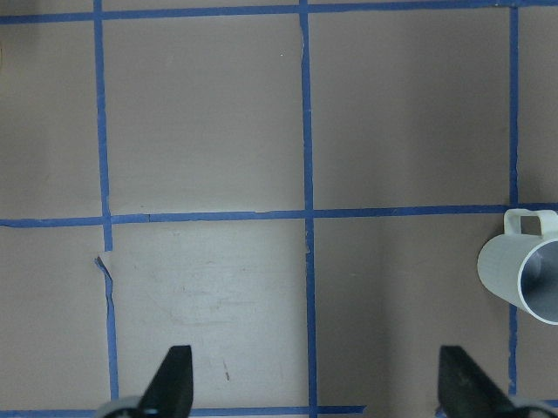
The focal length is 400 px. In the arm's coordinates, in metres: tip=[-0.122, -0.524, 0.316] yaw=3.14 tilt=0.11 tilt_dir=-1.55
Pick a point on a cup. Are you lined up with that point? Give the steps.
Cup: at (518, 263)
Going straight down, the gripper lands at: (295, 259)
Gap right in the image ≈ 0.213 m
Gap up in the image ≈ 0.001 m
Image right, in the arm's axes = (cos(yaw), sin(yaw)) = (cos(3.14), sin(3.14)) = (-1.000, 0.002)
Image up, in the arm's axes = (-sin(yaw), cos(yaw)) = (-0.002, -1.000)
Move = gap right * image right + gap up * image up = 0.213 * (-1.000, 0.002) + 0.001 * (-0.002, -1.000) = (-0.213, -0.001) m
New position = tip + move = (-0.122, -0.524) + (-0.213, -0.001) = (-0.335, -0.525) m
Length of the move = sqrt((-0.213)^2 + (-0.001)^2) = 0.213 m
Lined up (within 0.02 m)? 0.213 >= 0.02, so no
